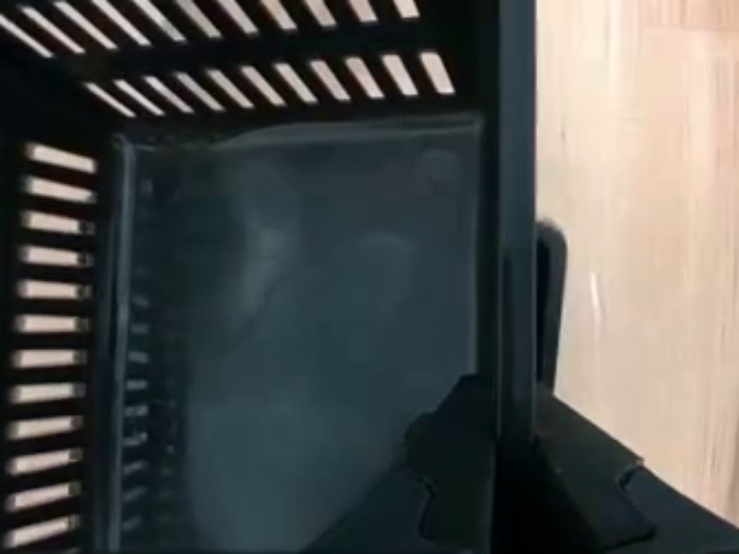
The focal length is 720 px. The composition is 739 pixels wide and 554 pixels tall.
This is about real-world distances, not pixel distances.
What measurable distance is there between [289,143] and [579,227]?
9.5cm

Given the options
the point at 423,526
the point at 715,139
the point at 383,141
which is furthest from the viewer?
the point at 715,139

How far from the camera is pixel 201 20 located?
5.39 inches

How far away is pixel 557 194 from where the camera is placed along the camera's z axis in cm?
21.5

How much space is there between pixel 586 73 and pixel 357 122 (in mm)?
86

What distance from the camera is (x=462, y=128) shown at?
0.162 metres

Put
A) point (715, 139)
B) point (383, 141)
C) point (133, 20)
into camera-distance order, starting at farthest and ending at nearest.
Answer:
point (715, 139), point (383, 141), point (133, 20)

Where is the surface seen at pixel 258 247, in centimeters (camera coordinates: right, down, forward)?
(-2.6, -0.7, 17.5)

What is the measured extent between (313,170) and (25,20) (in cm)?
6.5

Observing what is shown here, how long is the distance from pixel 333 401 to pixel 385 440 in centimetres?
1.6

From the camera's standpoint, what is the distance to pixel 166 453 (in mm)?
179

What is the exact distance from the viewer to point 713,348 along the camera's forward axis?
0.216 m

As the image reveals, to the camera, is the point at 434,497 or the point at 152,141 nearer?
the point at 434,497

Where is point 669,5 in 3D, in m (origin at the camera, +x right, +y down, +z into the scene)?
(0.092, -0.083, 0.210)

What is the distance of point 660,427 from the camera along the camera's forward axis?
0.218 metres

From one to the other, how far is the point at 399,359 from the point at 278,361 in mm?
30

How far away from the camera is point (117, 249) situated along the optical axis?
7.17 inches

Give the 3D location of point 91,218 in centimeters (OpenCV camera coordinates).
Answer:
(-6.6, -1.4, 17.7)

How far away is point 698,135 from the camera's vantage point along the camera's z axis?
21.2 centimetres

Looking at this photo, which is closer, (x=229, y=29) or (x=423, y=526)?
(x=423, y=526)

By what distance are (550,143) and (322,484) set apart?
0.121m

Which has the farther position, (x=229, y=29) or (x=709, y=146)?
(x=709, y=146)

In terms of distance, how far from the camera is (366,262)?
0.167 m
